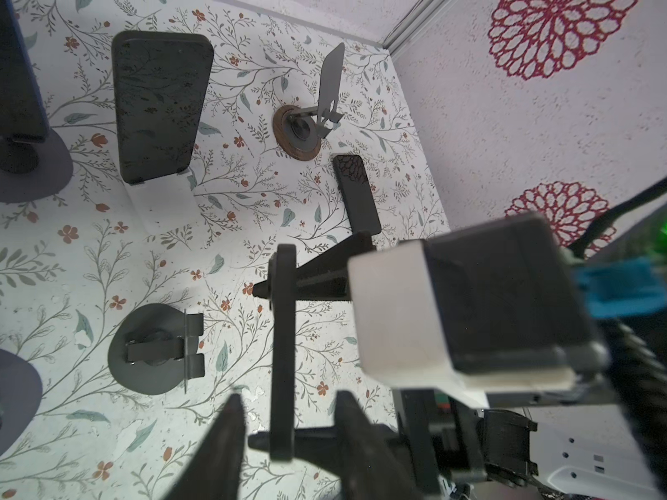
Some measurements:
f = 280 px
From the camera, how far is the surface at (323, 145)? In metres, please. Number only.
0.504
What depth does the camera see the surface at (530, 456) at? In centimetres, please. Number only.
40.2
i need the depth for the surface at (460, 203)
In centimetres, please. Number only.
75.6
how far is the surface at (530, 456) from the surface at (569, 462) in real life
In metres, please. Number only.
0.038
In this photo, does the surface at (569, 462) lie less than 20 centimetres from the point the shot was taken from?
no
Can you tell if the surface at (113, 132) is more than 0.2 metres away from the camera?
yes
